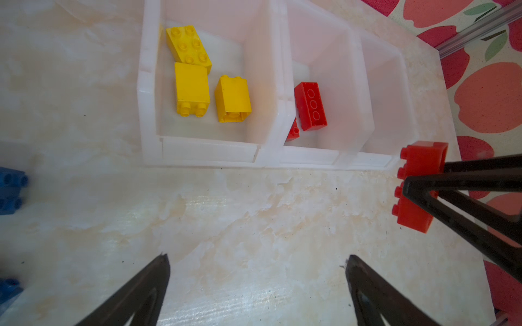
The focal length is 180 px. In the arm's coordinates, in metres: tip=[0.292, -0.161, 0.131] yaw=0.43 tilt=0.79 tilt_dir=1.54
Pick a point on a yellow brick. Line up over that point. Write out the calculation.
Yellow brick: at (185, 45)
Spot straight below the gripper: (210, 233)
Offset right in the picture ≈ -0.042 m
Offset up in the picture ≈ 0.189 m
Picture right, in the arm's axes = (cos(yaw), sin(yaw)) = (cos(0.43), sin(0.43)) = (0.909, 0.417)
Picture up, in the arm's axes = (-sin(yaw), cos(yaw)) = (-0.417, 0.909)
Move = offset right × picture right + offset up × picture up = -0.042 × (0.909, 0.417) + 0.189 × (-0.417, 0.909) = (-0.117, 0.154) m
Goal = tip + move = (0.292, -0.161) + (-0.117, 0.154) = (0.175, -0.007) m
Distance to move = √((-0.117)² + 0.154²) = 0.193 m
Lined up before moving (within 0.02 m)? 0.193 ≥ 0.02, so no
